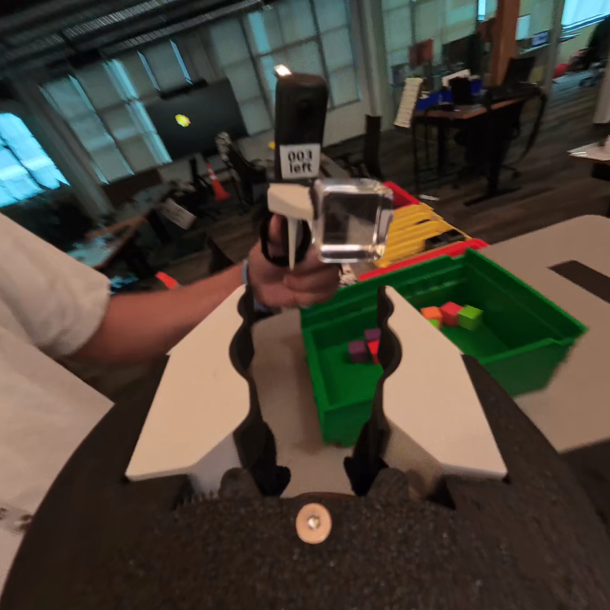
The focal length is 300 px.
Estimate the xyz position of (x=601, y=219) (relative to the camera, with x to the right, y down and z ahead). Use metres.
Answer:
(0.598, -0.168, 0.577)

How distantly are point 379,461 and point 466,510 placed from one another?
30.2 cm

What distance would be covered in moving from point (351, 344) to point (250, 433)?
0.407 metres

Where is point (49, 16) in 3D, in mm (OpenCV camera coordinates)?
(-3153, -3564, 4054)

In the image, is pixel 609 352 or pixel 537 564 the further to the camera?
pixel 609 352

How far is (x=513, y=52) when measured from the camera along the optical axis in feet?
11.094

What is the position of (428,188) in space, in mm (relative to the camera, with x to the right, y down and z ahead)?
(1578, -1453, 3771)

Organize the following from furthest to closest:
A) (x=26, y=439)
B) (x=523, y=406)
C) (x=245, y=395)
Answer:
(x=523, y=406)
(x=26, y=439)
(x=245, y=395)

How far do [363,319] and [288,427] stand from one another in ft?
0.677

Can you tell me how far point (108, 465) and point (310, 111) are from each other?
0.953 ft

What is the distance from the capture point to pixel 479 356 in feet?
1.339

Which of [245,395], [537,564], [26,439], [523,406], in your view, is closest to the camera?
[537,564]

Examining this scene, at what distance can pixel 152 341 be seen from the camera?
39.6cm

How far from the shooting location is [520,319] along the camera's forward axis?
1.211 ft

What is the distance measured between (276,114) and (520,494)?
0.303 metres

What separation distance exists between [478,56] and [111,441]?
675.6cm

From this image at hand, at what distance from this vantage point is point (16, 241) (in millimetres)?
331

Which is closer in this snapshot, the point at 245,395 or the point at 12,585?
the point at 12,585

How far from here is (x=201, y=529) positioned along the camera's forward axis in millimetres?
48

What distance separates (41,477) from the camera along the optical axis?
0.246 m

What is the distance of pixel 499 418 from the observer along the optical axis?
68mm

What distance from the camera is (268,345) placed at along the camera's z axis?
56.7 cm

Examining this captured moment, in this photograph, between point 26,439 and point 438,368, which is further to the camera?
point 26,439
